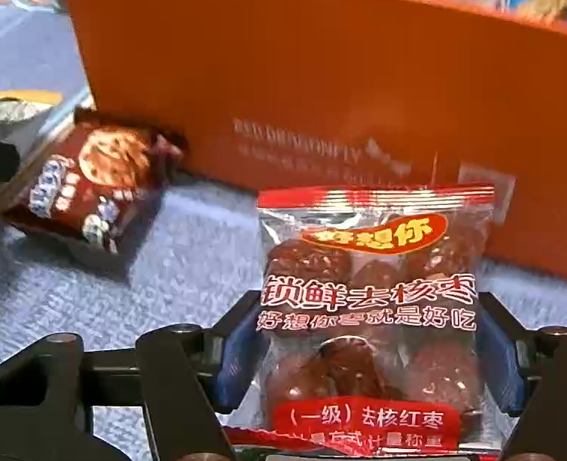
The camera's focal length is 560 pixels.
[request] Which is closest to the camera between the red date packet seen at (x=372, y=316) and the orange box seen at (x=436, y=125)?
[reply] the red date packet
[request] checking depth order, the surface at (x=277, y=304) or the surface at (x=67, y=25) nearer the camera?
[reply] the surface at (x=277, y=304)
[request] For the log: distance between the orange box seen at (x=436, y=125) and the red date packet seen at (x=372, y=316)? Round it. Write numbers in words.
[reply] three inches
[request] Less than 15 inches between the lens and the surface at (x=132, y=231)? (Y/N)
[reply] Y
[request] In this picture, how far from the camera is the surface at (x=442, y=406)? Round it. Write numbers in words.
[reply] four inches
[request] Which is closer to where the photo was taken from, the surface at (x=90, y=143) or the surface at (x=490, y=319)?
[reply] the surface at (x=490, y=319)
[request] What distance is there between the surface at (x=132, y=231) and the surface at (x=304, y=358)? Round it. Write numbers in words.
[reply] five inches
